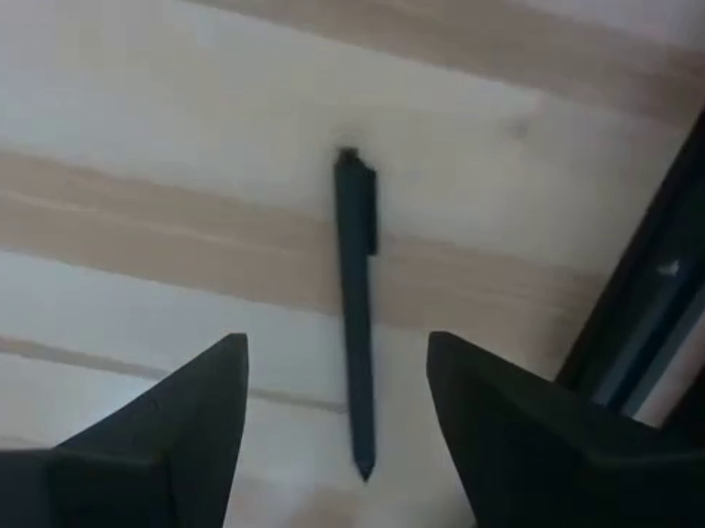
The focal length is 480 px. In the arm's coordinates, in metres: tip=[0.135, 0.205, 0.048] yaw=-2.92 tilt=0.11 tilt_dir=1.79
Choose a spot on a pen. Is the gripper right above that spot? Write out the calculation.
Pen: pixel (356, 307)
Going straight down, the gripper lands at: (323, 240)
Gap right in the picture ≈ 0.012 m
Gap up in the picture ≈ -0.024 m
Picture right, in the arm's axes = (cos(yaw), sin(yaw)) = (cos(-2.92), sin(-2.92)) = (-0.976, -0.220)
Picture up, in the arm's axes = (-sin(yaw), cos(yaw)) = (0.220, -0.976)
Move = gap right · picture right + gap up · picture up = 0.012 · (-0.976, -0.220) + (-0.024) · (0.220, -0.976) = (-0.017, 0.021) m
Goal = tip + move = (0.135, 0.205) + (-0.017, 0.021) = (0.118, 0.226) m
Distance to move = √((-0.017)² + 0.021²) = 0.027 m
Lined up (within 0.02 m)? 0.027 ≥ 0.02, so no
